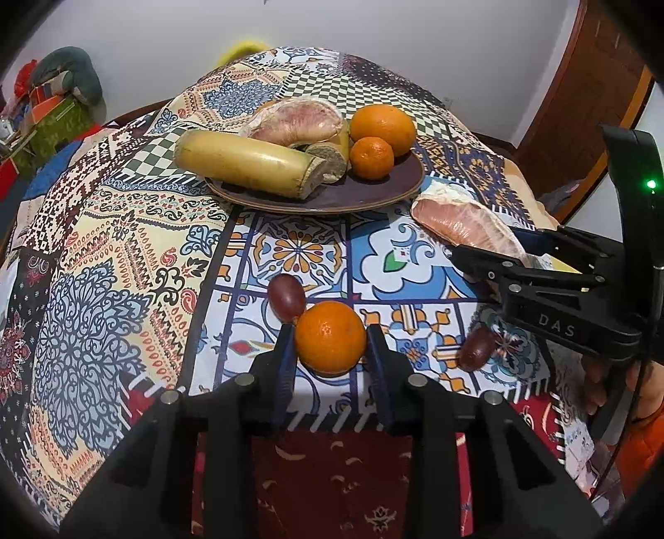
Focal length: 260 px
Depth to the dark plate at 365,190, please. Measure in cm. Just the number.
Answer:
19.5
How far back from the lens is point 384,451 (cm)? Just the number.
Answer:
9.2
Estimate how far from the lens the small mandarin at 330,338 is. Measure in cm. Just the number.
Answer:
10.2
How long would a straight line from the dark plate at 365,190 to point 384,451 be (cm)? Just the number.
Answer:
17.7
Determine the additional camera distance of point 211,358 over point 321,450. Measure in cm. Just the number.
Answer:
2.3
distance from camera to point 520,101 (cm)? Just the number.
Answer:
127.6
